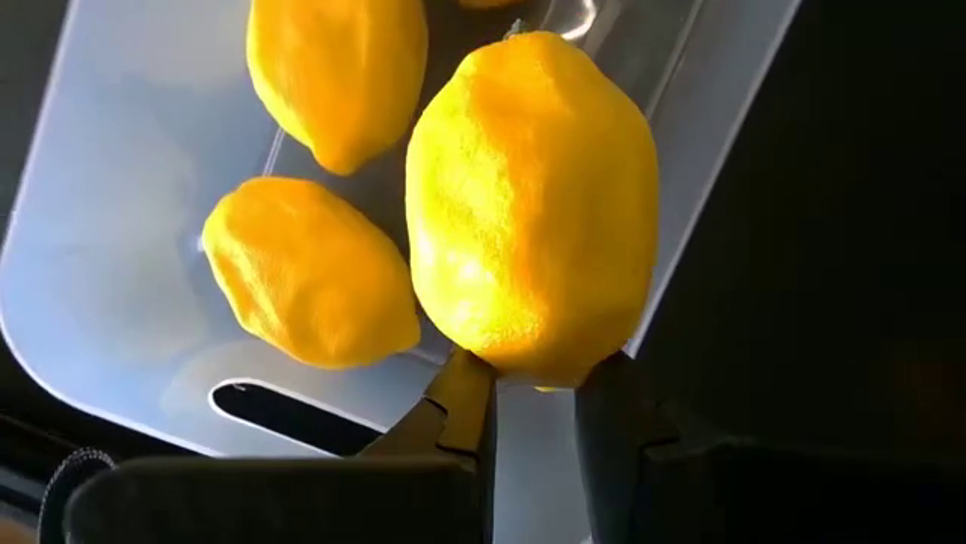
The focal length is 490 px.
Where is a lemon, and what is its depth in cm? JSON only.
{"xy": [532, 157], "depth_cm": 7.6}
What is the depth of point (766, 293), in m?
0.185
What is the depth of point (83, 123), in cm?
17.2
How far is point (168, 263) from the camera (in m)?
0.180
